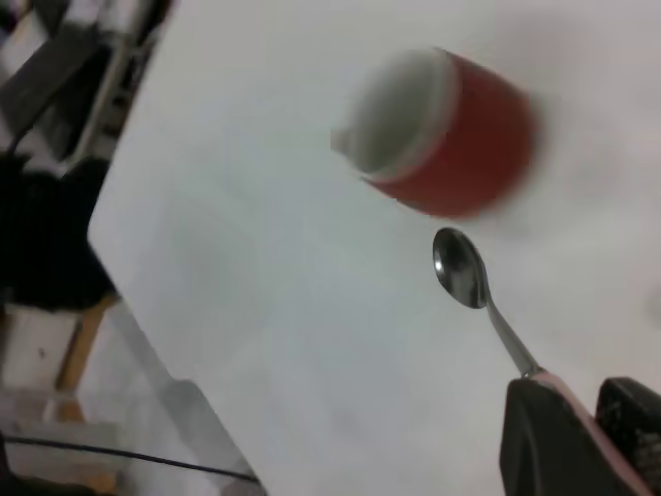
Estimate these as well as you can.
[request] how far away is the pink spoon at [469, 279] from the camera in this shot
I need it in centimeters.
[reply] Around 20.2 cm.
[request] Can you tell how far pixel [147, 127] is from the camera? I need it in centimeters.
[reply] Approximately 86.5 cm.
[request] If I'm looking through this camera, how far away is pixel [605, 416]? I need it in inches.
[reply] Looks like 4.8 in.
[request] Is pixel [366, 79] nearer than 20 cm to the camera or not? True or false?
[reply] false
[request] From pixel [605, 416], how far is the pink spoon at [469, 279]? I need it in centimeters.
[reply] My estimate is 8.4 cm.
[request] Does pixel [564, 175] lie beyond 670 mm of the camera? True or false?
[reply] false
